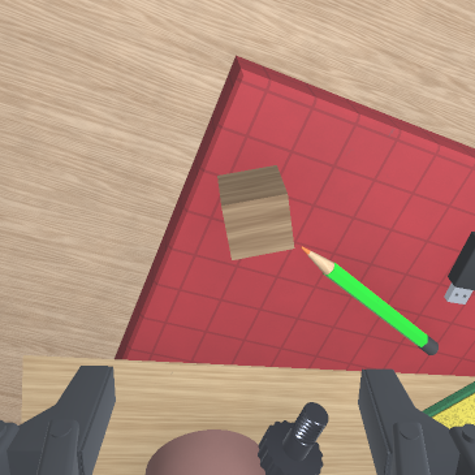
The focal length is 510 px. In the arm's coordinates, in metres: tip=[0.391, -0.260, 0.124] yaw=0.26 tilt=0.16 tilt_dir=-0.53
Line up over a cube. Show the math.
Cube: pixel (255, 212)
Spot straight below the gripper: (215, 193)
Error right in the picture ≈ 0.016 m
Error up in the picture ≈ 0.005 m (measured in the arm's xy plane; from this camera angle, the point appears below the landing spot)
Picture right, in the arm's axes = (cos(yaw), sin(yaw)) = (cos(0.26), sin(0.26)) = (0.966, 0.257)
Picture up, in the arm's axes = (-sin(yaw), cos(yaw)) = (-0.257, 0.966)
Move = error right × picture right + error up × picture up = 0.016 × (0.966, 0.257) + 0.005 × (-0.257, 0.966) = (0.014, 0.009) m
Target = tip + move = (0.391, -0.260) + (0.014, 0.009) = (0.405, -0.251) m
Distance to move = √(0.014² + 0.009²) = 0.017 m
Lined up to begin with (within 0.02 m)? 0.017 < 0.02, so yes
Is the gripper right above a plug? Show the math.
Plug: pixel (473, 266)
Spot straight below the gripper: (215, 193)
Error right in the picture ≈ 0.138 m
Error up in the picture ≈ -0.044 m
Picture right, in the arm's axes = (cos(yaw), sin(yaw)) = (cos(0.26), sin(0.26)) = (0.966, 0.257)
Picture up, in the arm's axes = (-sin(yaw), cos(yaw)) = (-0.257, 0.966)
Move = error right × picture right + error up × picture up = 0.138 × (0.966, 0.257) + (-0.044) × (-0.257, 0.966) = (0.145, -0.007) m
Target = tip + move = (0.391, -0.260) + (0.145, -0.007) = (0.536, -0.267) m
Distance to move = √(0.145² + (-0.007)²) = 0.145 m
Lined up (within 0.02 m)? 0.145 ≥ 0.02, so no
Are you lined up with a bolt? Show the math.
Bolt: pixel (293, 449)
Spot straight below the gripper: (215, 193)
Error right in the picture ≈ 0.044 m
Error up in the picture ≈ -0.156 m
Picture right, in the arm's axes = (cos(yaw), sin(yaw)) = (cos(0.26), sin(0.26)) = (0.966, 0.257)
Picture up, in the arm's axes = (-sin(yaw), cos(yaw)) = (-0.257, 0.966)
Move = error right × picture right + error up × picture up = 0.044 × (0.966, 0.257) + (-0.156) × (-0.257, 0.966) = (0.083, -0.139) m
Target = tip + move = (0.391, -0.260) + (0.083, -0.139) = (0.474, -0.399) m
Distance to move = √(0.083² + (-0.139)²) = 0.162 m
Lined up (within 0.02 m)? 0.162 ≥ 0.02, so no
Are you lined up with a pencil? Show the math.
Pencil: pixel (374, 302)
Spot straight below the gripper: (215, 193)
Error right in the picture ≈ 0.087 m
Error up in the picture ≈ -0.067 m
Picture right, in the arm's axes = (cos(yaw), sin(yaw)) = (cos(0.26), sin(0.26)) = (0.966, 0.257)
Picture up, in the arm's axes = (-sin(yaw), cos(yaw)) = (-0.257, 0.966)
Move = error right × picture right + error up × picture up = 0.087 × (0.966, 0.257) + (-0.067) × (-0.257, 0.966) = (0.101, -0.042) m
Target = tip + move = (0.391, -0.260) + (0.101, -0.042) = (0.492, -0.302) m
Distance to move = √(0.101² + (-0.042)²) = 0.109 m
Lined up (within 0.02 m)? 0.109 ≥ 0.02, so no
